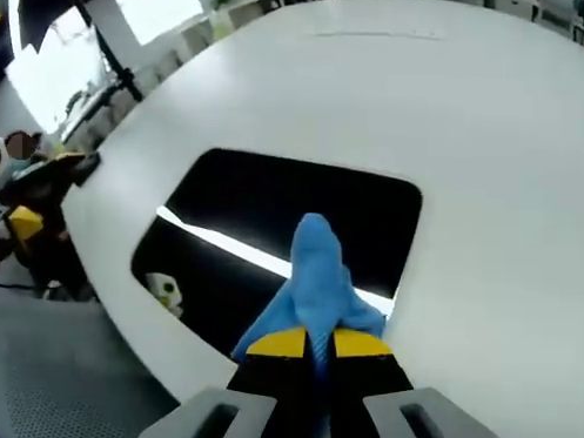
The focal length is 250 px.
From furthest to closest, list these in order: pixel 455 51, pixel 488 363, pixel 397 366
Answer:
pixel 455 51
pixel 488 363
pixel 397 366

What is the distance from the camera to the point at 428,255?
13.6cm

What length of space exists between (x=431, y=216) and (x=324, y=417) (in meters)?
0.136

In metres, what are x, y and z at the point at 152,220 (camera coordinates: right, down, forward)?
(-0.152, 0.002, 0.240)

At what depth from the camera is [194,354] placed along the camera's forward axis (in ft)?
0.484

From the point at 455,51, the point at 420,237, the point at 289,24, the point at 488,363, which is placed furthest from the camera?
the point at 289,24

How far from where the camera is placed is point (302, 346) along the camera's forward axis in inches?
3.32

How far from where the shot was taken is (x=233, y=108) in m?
0.314

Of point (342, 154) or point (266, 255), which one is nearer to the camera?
point (266, 255)

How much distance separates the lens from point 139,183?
11.61 inches

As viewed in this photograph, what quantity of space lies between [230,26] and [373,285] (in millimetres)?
4123

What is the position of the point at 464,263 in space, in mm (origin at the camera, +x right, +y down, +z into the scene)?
(106, 28, 125)

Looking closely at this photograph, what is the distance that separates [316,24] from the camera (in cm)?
48.4

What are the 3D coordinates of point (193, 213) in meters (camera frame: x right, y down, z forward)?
(-0.090, -0.005, 0.215)

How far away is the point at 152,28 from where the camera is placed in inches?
108.55

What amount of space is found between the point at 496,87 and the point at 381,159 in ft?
0.713

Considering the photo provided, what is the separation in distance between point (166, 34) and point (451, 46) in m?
4.605

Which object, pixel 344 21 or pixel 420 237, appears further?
pixel 344 21

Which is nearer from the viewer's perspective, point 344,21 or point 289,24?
point 344,21

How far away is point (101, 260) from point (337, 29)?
0.595 meters

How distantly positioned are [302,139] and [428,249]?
0.153 metres

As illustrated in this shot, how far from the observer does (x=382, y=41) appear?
32.8 centimetres

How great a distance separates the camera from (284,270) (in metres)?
0.157
